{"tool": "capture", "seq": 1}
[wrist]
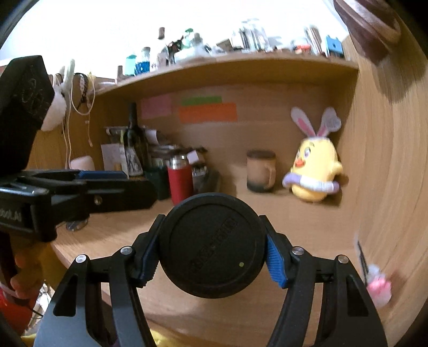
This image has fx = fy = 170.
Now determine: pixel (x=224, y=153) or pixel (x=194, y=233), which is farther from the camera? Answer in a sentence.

Between pixel (x=224, y=153) and pixel (x=194, y=233), the object deeper in the scene is pixel (x=224, y=153).

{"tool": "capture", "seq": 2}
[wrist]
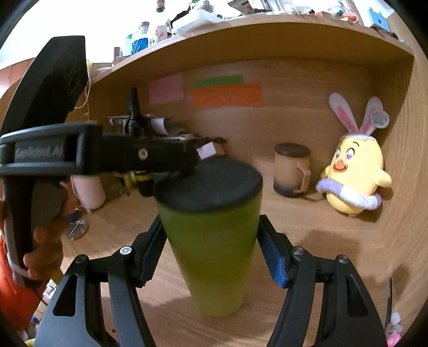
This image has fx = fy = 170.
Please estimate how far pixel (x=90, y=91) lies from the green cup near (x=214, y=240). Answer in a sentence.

As the crow flies, pixel (x=90, y=91) to the green cup near (x=214, y=240) is 55.4 cm.

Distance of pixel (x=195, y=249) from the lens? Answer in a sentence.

The distance between the lens and pixel (x=195, y=249) is 8.2 cm.

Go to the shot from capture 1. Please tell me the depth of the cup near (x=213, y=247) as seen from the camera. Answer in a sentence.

The cup near (x=213, y=247) lies at roughly 9.0 cm from the camera.

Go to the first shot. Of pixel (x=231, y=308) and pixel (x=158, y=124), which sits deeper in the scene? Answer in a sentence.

Of pixel (x=231, y=308) and pixel (x=158, y=124), the one with the larger depth is pixel (x=158, y=124).

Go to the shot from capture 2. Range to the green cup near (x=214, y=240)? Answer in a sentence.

Seen from the camera, the green cup near (x=214, y=240) lies at a depth of 7.7 cm.

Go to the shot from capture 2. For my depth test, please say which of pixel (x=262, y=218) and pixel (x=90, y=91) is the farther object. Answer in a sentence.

Depth comparison of pixel (x=262, y=218) and pixel (x=90, y=91): the farther is pixel (x=90, y=91).

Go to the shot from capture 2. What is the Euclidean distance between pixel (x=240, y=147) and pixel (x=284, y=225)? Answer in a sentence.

The direct distance between pixel (x=240, y=147) and pixel (x=284, y=225) works out to 26.1 cm.

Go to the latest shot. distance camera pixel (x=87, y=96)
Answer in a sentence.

The scene depth at pixel (x=87, y=96) is 31.6 cm.

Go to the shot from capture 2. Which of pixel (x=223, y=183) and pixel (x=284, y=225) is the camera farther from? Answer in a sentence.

Of the two, pixel (x=223, y=183) and pixel (x=284, y=225), the farther is pixel (x=284, y=225).

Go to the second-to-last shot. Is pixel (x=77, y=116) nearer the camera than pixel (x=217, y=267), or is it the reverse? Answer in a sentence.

Depth-wise, of pixel (x=77, y=116) and pixel (x=217, y=267), the nearer is pixel (x=217, y=267).

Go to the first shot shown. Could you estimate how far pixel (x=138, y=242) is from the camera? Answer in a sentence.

The estimated depth of pixel (x=138, y=242) from the camera is 8.4 cm.

